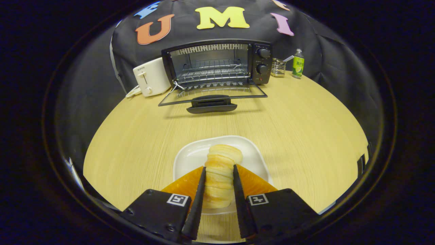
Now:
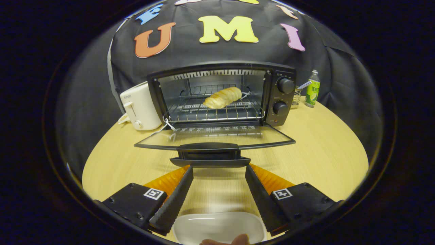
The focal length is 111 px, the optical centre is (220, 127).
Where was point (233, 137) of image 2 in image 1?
[227, 90]
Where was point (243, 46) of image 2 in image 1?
[236, 31]
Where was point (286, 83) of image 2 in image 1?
[263, 50]
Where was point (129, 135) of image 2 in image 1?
[136, 105]
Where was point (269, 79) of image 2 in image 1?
[251, 49]
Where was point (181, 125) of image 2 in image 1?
[187, 84]
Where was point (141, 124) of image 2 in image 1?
[151, 89]
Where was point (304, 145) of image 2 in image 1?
[286, 98]
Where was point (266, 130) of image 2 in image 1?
[252, 87]
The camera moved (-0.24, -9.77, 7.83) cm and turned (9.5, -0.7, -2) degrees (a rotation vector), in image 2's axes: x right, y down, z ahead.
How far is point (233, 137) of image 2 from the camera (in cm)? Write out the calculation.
Match in image 1: (227, 90)
Lens distortion: too large to triangulate
Depth by eye: about 27.1 cm
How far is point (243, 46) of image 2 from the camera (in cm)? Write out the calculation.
Match in image 1: (236, 31)
Lens distortion: too large to triangulate
Depth by eye: about 45.1 cm
